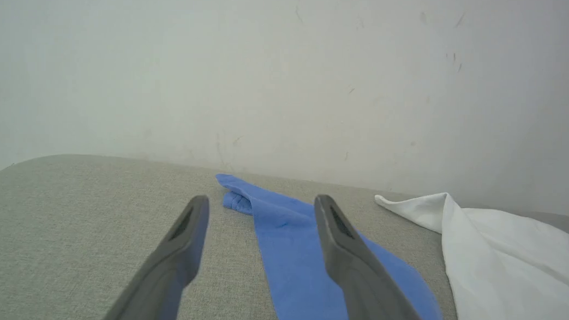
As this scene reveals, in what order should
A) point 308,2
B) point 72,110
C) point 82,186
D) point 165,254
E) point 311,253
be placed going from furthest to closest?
point 72,110
point 308,2
point 82,186
point 311,253
point 165,254

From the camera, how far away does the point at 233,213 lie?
30.5 cm

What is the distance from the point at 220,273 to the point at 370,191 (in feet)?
0.922

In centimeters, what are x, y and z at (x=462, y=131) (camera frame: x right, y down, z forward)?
(35.7, -5.6, 55.0)

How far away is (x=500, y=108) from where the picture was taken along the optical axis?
529mm

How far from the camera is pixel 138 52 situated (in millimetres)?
462

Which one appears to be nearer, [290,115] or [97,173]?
[97,173]

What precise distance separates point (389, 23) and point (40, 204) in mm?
552

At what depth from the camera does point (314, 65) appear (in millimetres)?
483

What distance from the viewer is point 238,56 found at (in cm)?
47.2

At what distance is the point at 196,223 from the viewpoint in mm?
87

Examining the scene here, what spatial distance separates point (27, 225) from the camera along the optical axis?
243 millimetres

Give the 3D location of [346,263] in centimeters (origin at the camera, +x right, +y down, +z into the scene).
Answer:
(1.7, 3.0, 7.7)

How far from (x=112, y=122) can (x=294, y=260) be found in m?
0.480

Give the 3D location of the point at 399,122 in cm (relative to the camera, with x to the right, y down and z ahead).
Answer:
(22.3, -7.2, 53.8)

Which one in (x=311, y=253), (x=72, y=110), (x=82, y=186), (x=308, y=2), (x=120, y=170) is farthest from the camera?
(x=72, y=110)

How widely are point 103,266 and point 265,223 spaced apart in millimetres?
150

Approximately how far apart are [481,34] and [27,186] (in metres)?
0.716

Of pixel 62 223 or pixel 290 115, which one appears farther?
pixel 290 115

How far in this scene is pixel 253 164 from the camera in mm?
574

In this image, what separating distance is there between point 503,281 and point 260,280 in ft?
0.787

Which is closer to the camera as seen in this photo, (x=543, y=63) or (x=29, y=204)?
(x=29, y=204)

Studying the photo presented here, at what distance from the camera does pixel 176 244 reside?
7.7 cm
